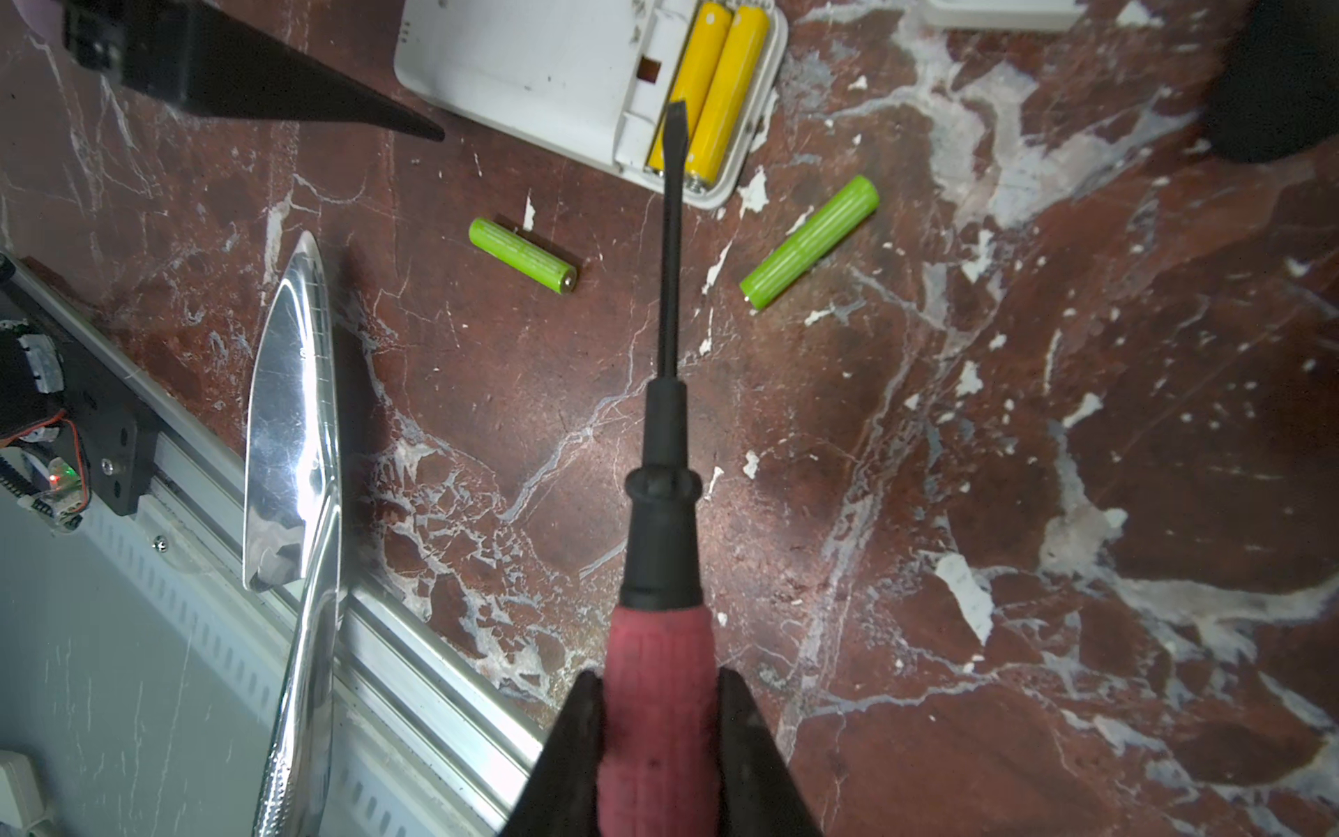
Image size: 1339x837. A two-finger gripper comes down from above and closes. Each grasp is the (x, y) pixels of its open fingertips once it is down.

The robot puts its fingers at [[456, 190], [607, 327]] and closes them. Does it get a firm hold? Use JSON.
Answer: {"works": true}

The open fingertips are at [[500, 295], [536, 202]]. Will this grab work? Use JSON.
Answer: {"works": true}

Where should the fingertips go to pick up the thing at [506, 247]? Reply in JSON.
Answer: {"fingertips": [[513, 298], [545, 210]]}

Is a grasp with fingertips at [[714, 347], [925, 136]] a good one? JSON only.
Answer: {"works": true}

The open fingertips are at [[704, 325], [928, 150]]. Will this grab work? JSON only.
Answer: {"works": true}

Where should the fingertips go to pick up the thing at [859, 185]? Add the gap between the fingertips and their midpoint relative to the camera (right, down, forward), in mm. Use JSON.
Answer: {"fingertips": [[773, 206], [842, 293]], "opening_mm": 33, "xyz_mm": [47, -49, 144]}

